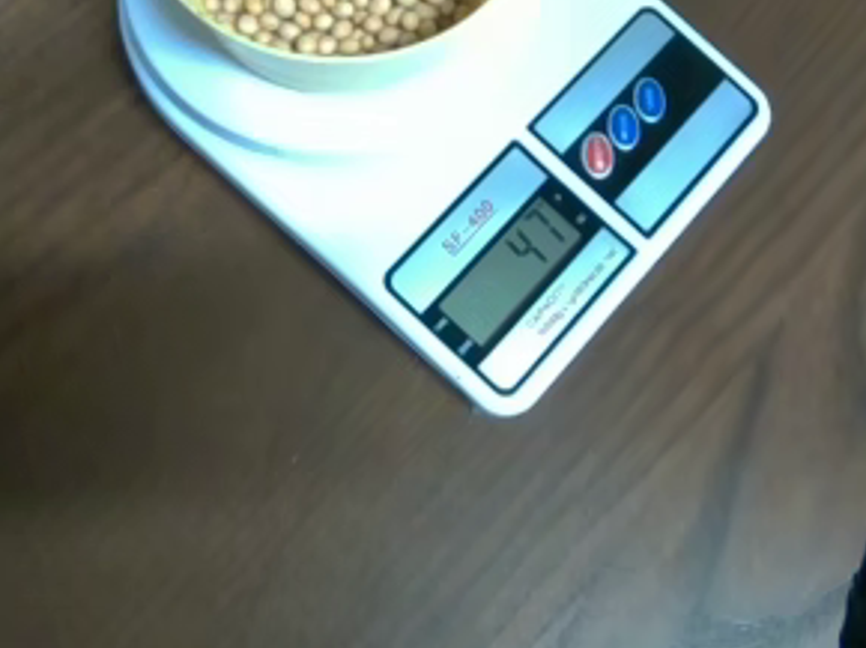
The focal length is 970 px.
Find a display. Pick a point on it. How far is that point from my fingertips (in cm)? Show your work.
Where the fingertips would meet: at (393, 589), depth ≈ 9.5 cm
Display: at (533, 246), depth ≈ 31.7 cm
Ahead = object depth - fingertip depth = 31.7 - 9.5 = 22.2 cm
Right of the fingertips ≈ 4.3 cm
Down from the fingertips ≈ -3.4 cm
Total distance = √(ahead² + right² + down²) = √(22.2² + 4.3² + (-3.4)²) = 22.9 cm
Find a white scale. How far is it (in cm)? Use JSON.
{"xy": [494, 186], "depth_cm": 32.0}
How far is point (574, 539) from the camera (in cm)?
30.4
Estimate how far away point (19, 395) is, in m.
0.31
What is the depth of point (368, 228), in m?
0.31
